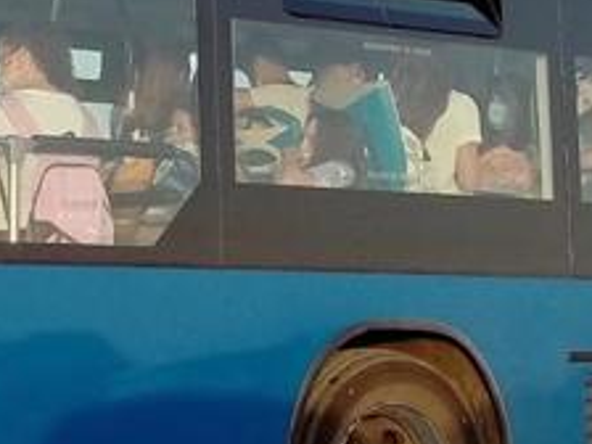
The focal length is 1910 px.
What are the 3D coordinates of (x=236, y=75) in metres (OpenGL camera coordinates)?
(-0.23, 0.58, -7.56)

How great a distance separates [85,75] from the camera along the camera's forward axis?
713cm

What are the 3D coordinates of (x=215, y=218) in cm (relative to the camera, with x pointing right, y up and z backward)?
(-31, 2, -738)

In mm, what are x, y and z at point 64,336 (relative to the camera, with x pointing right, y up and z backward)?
(-835, -416, -6887)

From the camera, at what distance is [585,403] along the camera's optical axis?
8.49 meters

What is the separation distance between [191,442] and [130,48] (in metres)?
1.51

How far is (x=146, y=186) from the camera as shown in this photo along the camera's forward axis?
284 inches

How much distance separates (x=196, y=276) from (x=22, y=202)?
785 millimetres

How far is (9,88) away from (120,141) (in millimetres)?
504

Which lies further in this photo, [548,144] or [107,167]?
[548,144]

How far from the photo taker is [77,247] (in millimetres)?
6965

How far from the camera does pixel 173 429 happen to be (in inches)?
283

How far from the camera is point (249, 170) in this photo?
24.7 ft

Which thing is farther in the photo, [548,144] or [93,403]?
[548,144]

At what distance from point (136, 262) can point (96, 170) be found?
0.38 m

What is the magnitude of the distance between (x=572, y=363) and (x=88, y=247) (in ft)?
8.14

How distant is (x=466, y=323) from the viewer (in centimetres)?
815

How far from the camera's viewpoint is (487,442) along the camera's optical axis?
8288 mm

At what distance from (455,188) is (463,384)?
0.84 metres

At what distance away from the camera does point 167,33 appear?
24.2ft
